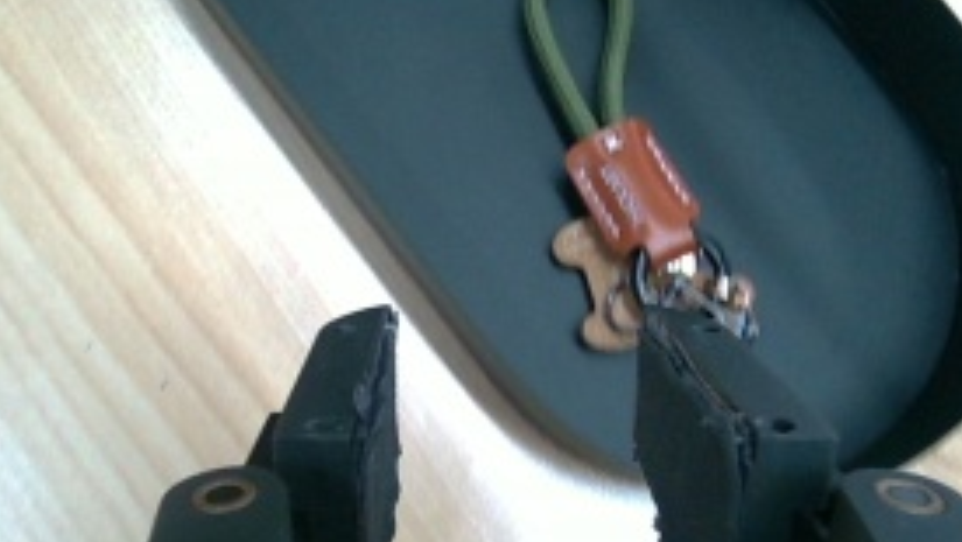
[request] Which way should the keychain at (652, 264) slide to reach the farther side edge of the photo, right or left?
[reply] Left
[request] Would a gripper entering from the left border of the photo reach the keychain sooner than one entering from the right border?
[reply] No
